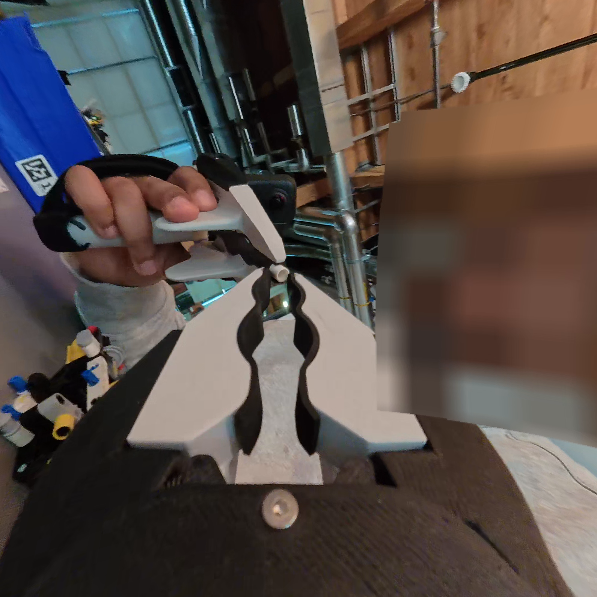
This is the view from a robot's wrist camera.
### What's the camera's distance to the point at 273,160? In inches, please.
It's 172.7in away.

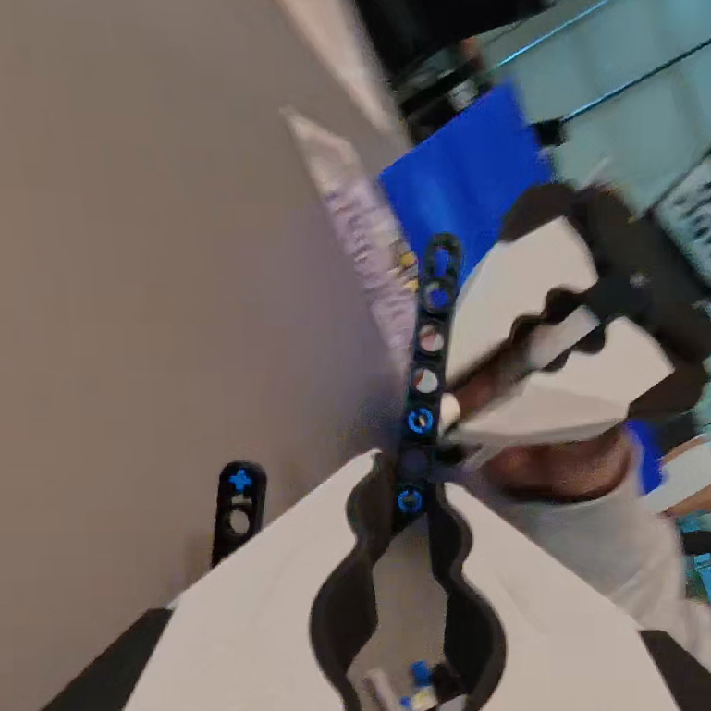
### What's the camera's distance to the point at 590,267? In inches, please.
It's 9.9in away.

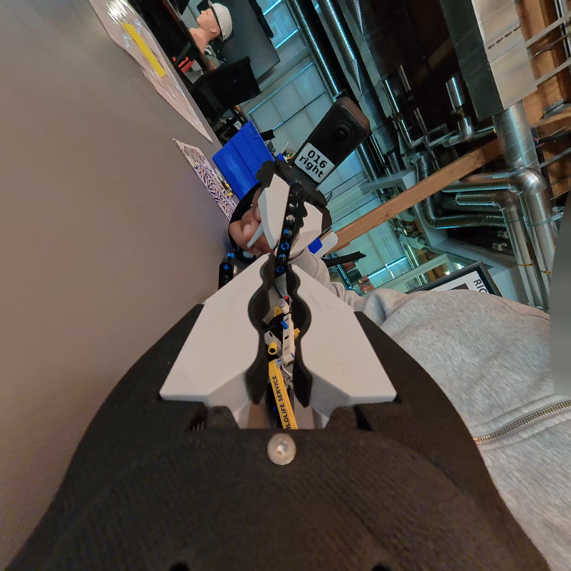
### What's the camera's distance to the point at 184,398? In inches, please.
It's 2.5in away.

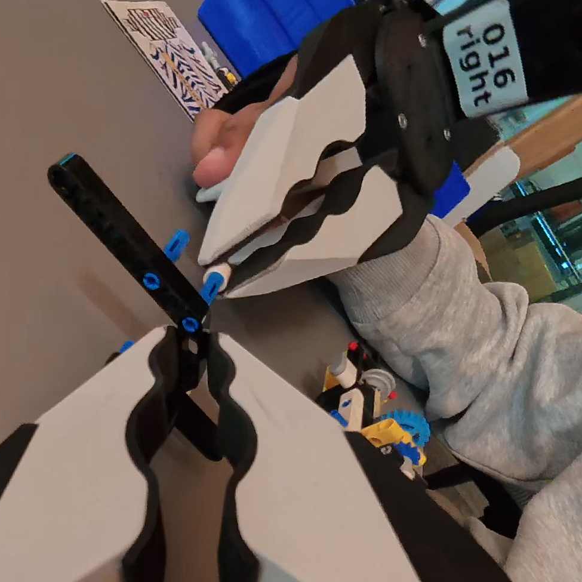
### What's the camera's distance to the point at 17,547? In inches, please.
It's 2.3in away.

